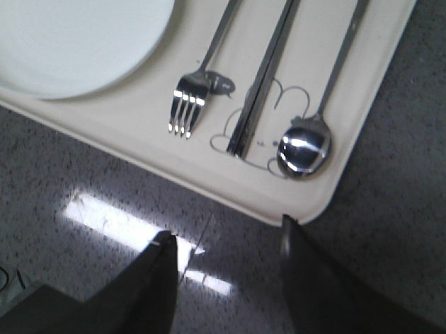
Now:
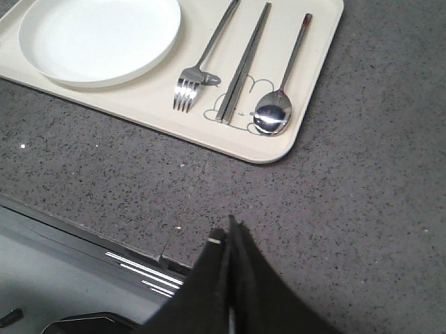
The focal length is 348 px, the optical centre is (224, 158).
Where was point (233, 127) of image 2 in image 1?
[249, 163]
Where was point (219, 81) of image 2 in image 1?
[232, 88]
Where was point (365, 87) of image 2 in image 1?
[441, 103]
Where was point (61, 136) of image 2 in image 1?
[29, 167]
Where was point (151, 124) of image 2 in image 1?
[140, 159]
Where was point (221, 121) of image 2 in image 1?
[233, 155]
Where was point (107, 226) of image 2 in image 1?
hidden
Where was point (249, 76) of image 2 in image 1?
[275, 81]
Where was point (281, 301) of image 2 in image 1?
on the gripper
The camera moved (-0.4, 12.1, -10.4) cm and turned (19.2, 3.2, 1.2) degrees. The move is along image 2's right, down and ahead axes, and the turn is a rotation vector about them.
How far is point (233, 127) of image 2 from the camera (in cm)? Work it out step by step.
Match in image 1: (249, 163)
Lens distortion: small
Corrected for the turn = (249, 163) rotated by (-19.2, -3.2, -1.2) degrees = (232, 284)
Disparity in y = 284 − 127 = 157 px
Pixels from centre = 284 − 158 = 126 px
Depth = (focal length × move down − pixels from centre × move ahead) / disparity = (348 × 12.1 − 126 × (-10.4)) / 157 = (4210.8 − (-1310.4)) / 157 = 5521.2 / 157 = 35.2 cm
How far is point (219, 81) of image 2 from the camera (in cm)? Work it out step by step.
Match in image 1: (232, 88)
Lens distortion: small
Corrected for the turn = (232, 88) rotated by (-19.2, -3.2, -1.2) degrees = (212, 206)
Disparity in y = 206 − 81 = 125 px
Pixels from centre = 206 − 158 = 48 px
Depth = (focal length × move down − pixels from centre × move ahead) / disparity = (348 × 12.1 − 48 × (-10.4)) / 125 = (4210.8 − (-499.2)) / 125 = 4710 / 125 = 37.7 cm
